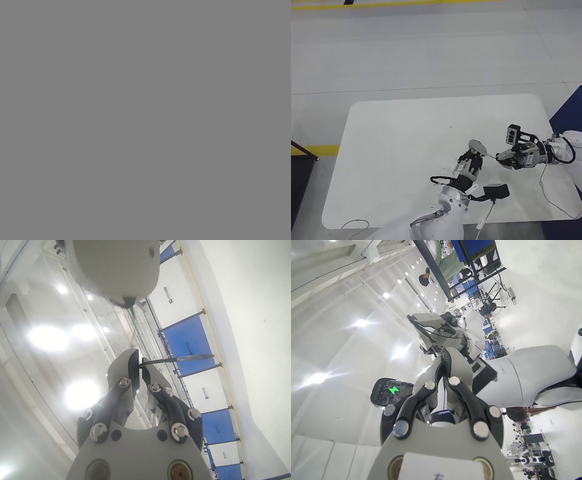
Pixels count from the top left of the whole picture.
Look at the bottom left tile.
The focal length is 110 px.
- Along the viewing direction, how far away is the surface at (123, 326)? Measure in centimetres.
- approx. 528.1 cm
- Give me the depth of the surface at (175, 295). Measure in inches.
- approx. 105.9 in
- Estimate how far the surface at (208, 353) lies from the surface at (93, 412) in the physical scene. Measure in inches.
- approx. 134.6 in
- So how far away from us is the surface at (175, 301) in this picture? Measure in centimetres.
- approx. 272.5 cm
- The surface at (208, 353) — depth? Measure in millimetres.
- approx. 2932 mm
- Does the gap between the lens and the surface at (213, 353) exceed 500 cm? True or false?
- false
